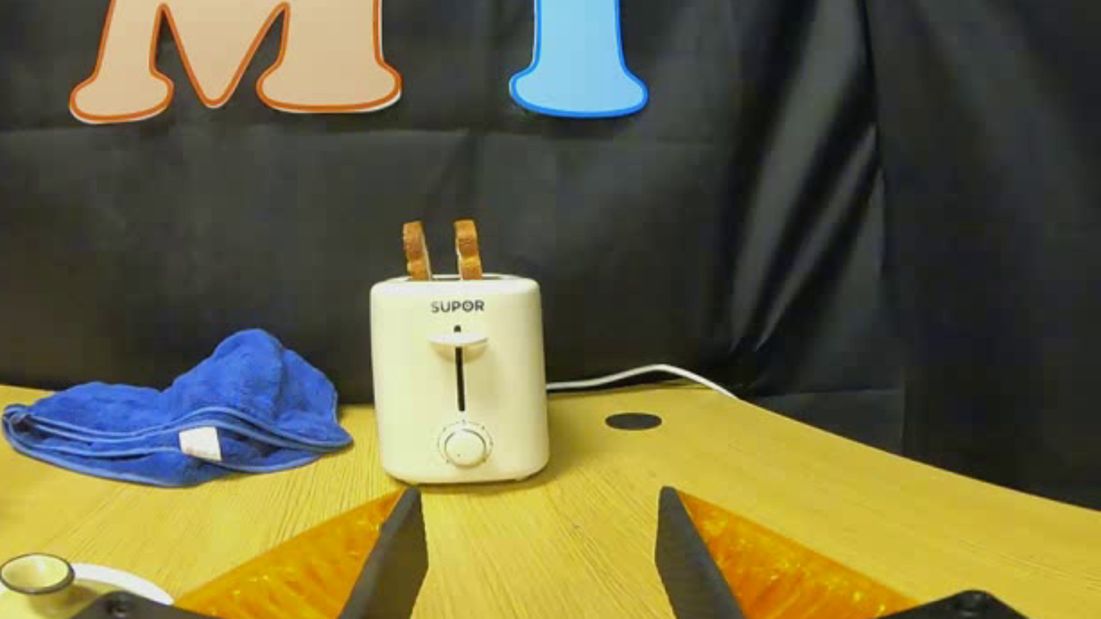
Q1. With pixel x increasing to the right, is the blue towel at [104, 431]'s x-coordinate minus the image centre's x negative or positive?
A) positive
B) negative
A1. B

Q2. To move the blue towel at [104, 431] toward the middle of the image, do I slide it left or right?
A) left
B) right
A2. B

